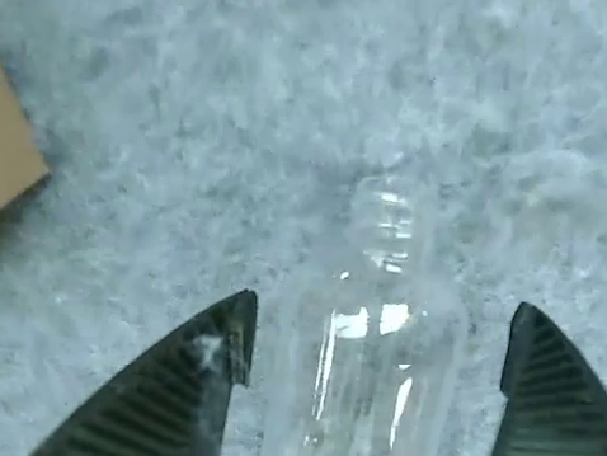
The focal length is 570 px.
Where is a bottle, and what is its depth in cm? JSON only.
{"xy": [368, 355], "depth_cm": 15.0}
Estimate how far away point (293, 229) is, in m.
0.143
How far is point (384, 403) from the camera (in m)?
0.154
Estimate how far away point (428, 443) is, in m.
0.162
